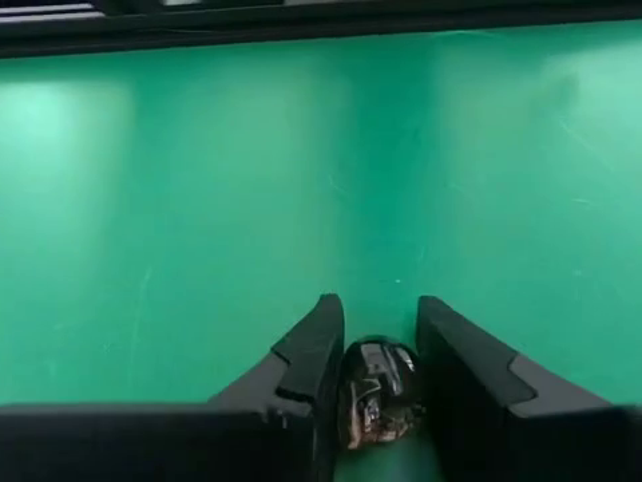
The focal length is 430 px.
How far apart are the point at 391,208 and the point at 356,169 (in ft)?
0.054

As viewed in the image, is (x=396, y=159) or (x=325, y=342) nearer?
(x=325, y=342)

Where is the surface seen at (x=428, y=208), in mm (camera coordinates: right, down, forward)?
(30, -9, 119)

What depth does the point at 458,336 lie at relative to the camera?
7.9 centimetres

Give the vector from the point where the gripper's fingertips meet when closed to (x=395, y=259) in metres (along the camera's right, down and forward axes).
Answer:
(0.005, -0.014, 0.005)

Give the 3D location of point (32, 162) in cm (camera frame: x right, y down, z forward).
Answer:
(-9.1, -2.5, 13.9)

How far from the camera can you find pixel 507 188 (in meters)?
0.119

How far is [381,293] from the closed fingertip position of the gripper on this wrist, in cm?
0.6

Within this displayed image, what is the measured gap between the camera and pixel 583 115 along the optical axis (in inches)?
4.98

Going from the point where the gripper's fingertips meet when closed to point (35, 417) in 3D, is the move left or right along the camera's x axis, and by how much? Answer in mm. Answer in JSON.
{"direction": "left", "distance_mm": 38}

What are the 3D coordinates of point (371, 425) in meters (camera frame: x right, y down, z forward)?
(0.010, 0.037, 0.087)

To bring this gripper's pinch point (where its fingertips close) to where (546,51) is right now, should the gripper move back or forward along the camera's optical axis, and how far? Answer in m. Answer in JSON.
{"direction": "forward", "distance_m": 0.031}

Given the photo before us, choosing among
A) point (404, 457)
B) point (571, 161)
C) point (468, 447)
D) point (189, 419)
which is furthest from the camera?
point (571, 161)

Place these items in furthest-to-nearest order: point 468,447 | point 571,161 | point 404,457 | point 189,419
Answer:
point 571,161 > point 404,457 > point 468,447 > point 189,419

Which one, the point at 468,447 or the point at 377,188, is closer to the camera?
the point at 468,447

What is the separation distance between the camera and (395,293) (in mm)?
109

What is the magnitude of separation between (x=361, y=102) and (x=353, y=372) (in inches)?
3.38

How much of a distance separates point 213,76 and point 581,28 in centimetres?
12.6

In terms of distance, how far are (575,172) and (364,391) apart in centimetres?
8.6

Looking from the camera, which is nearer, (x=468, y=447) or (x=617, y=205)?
(x=468, y=447)

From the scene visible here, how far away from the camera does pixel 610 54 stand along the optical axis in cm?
13.6

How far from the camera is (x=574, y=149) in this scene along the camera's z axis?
0.122 meters

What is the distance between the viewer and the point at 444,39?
146 millimetres

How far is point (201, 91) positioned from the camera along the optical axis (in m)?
0.146

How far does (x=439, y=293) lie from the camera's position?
108 millimetres

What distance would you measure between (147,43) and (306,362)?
137 millimetres
